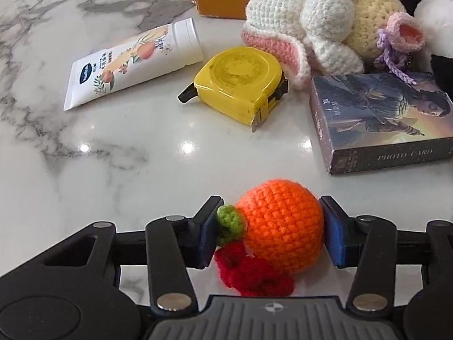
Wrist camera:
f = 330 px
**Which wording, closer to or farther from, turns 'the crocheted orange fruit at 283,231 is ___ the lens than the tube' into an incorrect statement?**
farther from

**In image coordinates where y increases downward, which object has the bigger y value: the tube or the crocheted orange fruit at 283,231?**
the crocheted orange fruit

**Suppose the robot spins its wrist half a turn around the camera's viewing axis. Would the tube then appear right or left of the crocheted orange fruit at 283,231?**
right

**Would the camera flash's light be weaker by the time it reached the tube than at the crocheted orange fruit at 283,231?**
yes

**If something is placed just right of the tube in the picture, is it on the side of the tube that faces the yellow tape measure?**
yes

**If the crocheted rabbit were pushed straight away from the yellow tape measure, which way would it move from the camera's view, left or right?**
right

